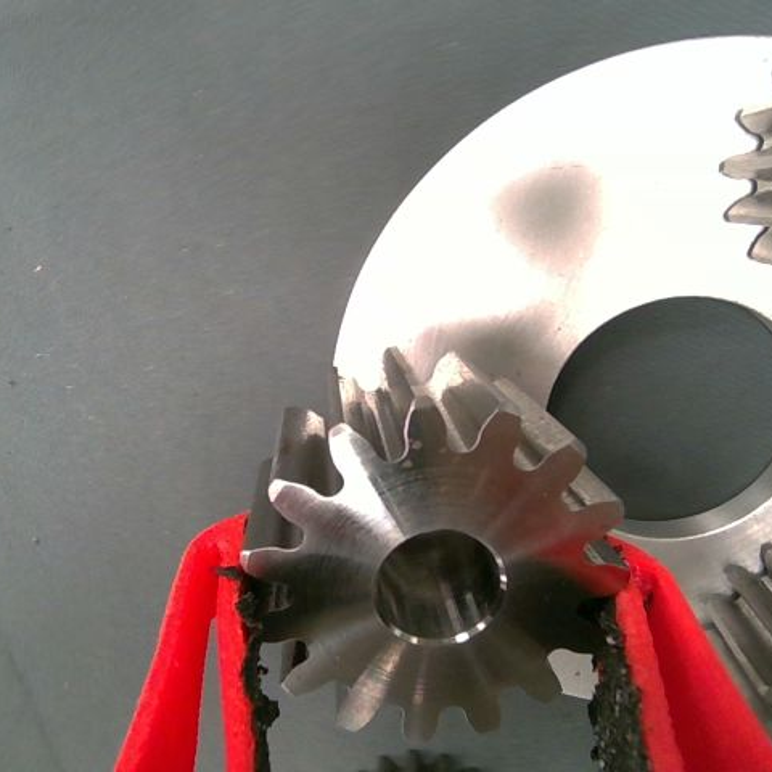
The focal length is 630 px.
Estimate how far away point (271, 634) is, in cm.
7.8
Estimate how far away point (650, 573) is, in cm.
8.0
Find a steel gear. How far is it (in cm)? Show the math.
Position in the image: (436, 578)
Endpoints: (271, 482), (597, 632)
Apparent size = √((597 − 271)² + (632 − 482)²) = 359 px
Real size ≈ 4.5 cm
Depth = focal length × real size / apparent size = 630 × 4.5 / 359 = 7.9 cm
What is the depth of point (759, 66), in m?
0.106
